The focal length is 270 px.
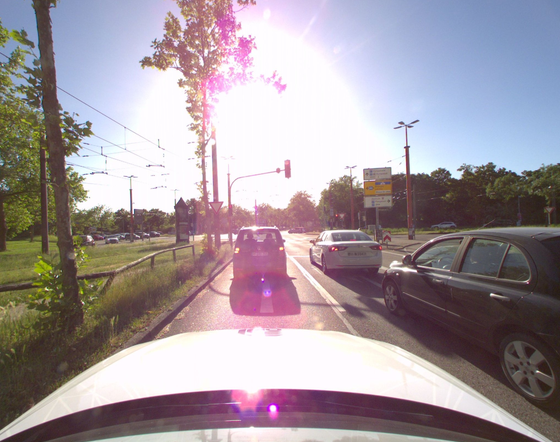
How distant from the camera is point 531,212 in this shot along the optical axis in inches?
2600

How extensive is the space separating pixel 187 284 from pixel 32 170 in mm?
26341

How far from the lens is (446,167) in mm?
70094

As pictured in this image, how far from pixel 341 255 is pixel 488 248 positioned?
5.11 m

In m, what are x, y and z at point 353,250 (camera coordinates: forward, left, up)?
(8.46, -2.22, -0.91)

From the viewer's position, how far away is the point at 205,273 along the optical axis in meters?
8.25

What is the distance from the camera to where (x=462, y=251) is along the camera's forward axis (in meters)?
3.53

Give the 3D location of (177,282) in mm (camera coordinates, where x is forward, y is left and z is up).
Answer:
(6308, 2545, -1496)

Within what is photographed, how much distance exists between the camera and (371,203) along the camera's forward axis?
2304 centimetres

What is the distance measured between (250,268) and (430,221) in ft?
230

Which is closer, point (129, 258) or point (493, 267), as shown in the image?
point (493, 267)

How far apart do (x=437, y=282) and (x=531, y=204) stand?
75212mm

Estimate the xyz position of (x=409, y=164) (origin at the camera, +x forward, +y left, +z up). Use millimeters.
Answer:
(30629, -13878, 6002)

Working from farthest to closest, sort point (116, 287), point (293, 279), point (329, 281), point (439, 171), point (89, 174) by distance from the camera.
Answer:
point (439, 171), point (89, 174), point (293, 279), point (329, 281), point (116, 287)

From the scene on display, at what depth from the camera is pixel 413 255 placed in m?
4.50

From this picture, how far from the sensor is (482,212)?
6304 cm

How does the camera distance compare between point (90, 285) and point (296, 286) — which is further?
point (296, 286)

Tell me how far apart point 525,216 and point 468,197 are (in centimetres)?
1043

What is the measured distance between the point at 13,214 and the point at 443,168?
83837mm

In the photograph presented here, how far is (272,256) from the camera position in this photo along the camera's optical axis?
8022 millimetres

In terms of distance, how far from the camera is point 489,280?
303 cm

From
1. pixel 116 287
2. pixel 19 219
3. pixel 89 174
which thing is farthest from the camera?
pixel 19 219
